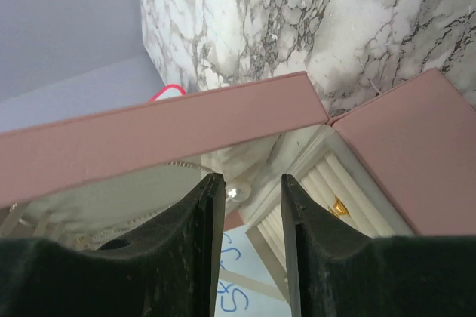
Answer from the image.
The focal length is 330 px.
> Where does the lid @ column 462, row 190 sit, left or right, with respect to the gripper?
right
